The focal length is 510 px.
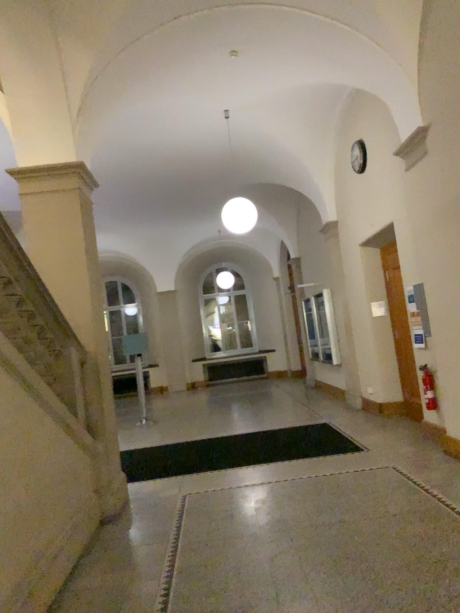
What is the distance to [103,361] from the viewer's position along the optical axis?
16.0 feet

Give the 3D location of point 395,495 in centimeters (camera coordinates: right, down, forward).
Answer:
(135, 159, 415)

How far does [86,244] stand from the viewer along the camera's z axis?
4.91m

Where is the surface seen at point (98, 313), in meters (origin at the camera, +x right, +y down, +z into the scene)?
(-1.25, 0.13, 4.89)

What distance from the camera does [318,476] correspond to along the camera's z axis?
4859 mm

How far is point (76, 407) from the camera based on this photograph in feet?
14.6

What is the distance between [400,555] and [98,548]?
2.17 m

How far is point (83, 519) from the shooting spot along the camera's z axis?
403 cm

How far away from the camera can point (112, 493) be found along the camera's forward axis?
4.86m

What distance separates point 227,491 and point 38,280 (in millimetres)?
2582

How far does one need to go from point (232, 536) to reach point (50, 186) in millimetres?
3441

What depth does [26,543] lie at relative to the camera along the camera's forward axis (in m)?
2.92

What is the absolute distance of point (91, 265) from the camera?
487cm

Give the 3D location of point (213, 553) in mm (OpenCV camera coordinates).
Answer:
(-108, 1742, 3510)

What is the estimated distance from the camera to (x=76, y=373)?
4.48m
